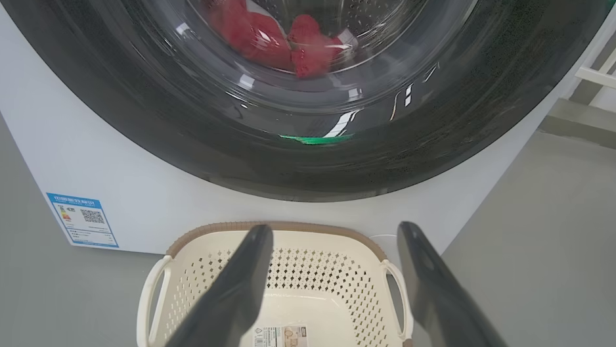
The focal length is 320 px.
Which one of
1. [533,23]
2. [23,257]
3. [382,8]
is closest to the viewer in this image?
[533,23]

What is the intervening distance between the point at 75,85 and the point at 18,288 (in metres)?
0.38

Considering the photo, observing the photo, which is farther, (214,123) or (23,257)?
(23,257)

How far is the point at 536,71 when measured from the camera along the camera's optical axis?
0.27 meters

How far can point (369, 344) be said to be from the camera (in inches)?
17.35

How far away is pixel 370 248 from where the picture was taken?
45.9 centimetres

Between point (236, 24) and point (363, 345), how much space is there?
46.3cm

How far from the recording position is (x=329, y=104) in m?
0.35

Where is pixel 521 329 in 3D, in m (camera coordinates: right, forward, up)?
(0.391, 0.547, -0.289)

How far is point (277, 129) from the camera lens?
33.3cm

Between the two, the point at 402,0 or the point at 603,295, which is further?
the point at 603,295

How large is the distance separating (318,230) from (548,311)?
0.51 m

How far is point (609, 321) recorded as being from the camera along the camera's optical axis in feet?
1.94

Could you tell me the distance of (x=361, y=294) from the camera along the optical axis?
0.48 metres

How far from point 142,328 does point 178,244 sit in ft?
0.39

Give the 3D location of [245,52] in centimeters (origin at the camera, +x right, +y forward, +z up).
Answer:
(-7.5, 38.8, 14.1)

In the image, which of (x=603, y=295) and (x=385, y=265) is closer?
(x=385, y=265)

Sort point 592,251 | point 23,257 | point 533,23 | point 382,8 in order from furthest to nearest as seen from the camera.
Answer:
point 592,251, point 23,257, point 382,8, point 533,23

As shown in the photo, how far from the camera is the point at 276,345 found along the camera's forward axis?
464 millimetres

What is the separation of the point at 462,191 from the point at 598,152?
3.902 feet

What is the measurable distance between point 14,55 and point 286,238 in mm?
360

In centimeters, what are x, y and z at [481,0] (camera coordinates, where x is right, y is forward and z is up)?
(15.0, 27.0, 15.2)

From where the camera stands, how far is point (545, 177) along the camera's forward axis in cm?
96.1
